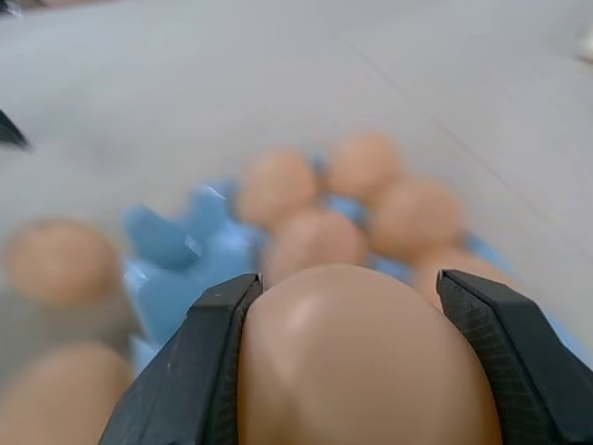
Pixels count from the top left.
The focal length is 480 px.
- Distance of the held egg @ <371, 410> from the lens? No need to be exact.
- 64 mm.
- Estimate how far from the lens the surface at <241, 399> is. No need to be exact.
- 71 mm.
- Distance of the surface at <258, 262> relative to the held egg @ <371, 410>? No need to be exact.
- 147 mm.
- The surface at <344, 301> is how far from the surface at <397, 312>? No need to be exact.
- 9 mm.
- Pick the nearer of the surface at <397, 312> and the surface at <407, 111>.
- The surface at <397, 312>.
- Tell me how far into the scene the surface at <410, 440> sits, measured from the camera. No need to be exact.
- 62 mm.
- Report the depth value at the surface at <344, 301>. No need to be exact.
- 76 mm.
